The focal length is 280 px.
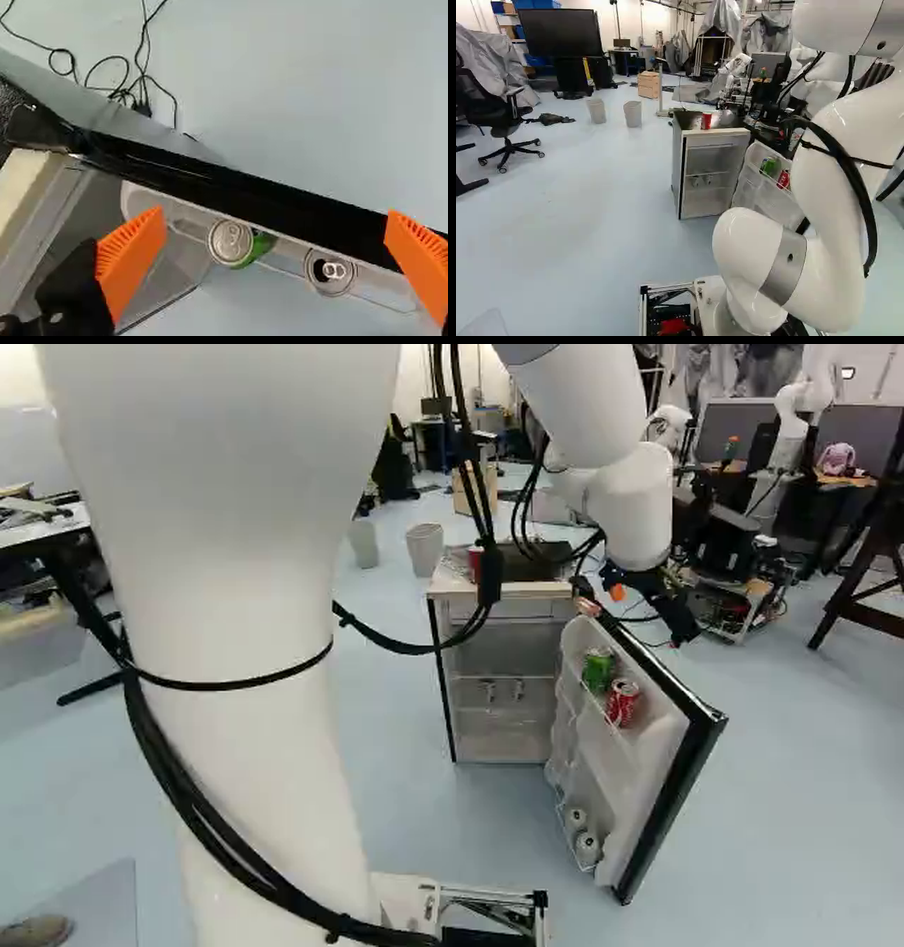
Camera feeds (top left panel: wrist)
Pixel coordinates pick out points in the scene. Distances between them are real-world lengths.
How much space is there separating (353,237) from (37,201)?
341mm

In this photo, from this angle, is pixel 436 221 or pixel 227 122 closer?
pixel 436 221

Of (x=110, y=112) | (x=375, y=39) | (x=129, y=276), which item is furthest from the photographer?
(x=375, y=39)

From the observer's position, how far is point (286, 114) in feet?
3.488

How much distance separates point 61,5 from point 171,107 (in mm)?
975

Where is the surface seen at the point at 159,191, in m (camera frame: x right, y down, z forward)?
(-0.061, 0.022, 0.292)

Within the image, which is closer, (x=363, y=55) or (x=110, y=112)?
(x=110, y=112)

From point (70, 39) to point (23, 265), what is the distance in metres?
1.511

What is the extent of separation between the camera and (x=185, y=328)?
1.092 m

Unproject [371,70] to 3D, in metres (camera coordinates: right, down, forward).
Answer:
(0.559, -0.376, 0.958)

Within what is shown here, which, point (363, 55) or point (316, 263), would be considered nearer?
point (316, 263)

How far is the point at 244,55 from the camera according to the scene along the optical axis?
46.20 inches

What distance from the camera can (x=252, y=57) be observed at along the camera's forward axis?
1.158 m

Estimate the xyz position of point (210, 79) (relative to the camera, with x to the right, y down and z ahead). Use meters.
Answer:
(-0.055, -0.387, 1.222)

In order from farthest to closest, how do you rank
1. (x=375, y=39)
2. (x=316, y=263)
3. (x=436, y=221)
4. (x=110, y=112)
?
(x=375, y=39)
(x=436, y=221)
(x=110, y=112)
(x=316, y=263)

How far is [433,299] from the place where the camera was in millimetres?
115

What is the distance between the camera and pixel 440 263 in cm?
11.3

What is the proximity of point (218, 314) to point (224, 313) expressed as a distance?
0.023 metres

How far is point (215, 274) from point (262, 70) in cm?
82.7

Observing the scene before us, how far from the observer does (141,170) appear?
0.302 meters

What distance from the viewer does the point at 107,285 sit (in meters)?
0.133

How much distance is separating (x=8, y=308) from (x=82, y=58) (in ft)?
4.528

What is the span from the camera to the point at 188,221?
0.450 m
